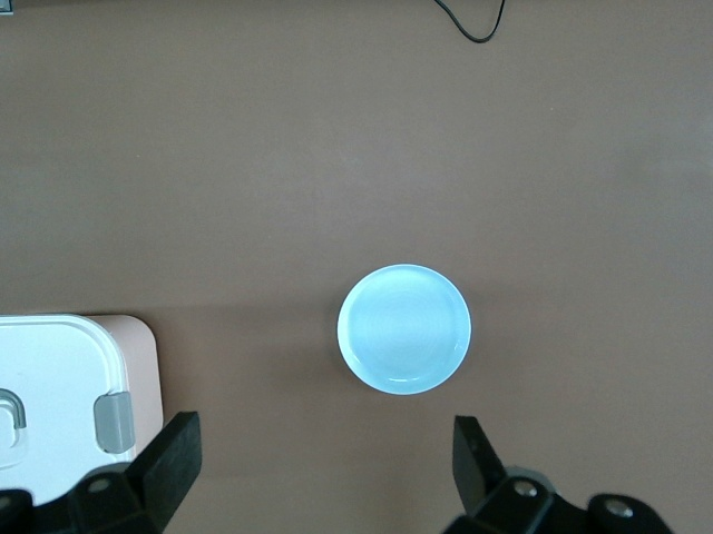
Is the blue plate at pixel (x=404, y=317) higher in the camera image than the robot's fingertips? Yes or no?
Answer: yes
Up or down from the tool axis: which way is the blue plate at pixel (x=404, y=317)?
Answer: down
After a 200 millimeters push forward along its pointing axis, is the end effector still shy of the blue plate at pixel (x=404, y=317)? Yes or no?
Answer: yes
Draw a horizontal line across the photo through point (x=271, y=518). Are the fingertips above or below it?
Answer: above
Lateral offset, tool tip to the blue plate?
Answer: 79 millimeters to the right
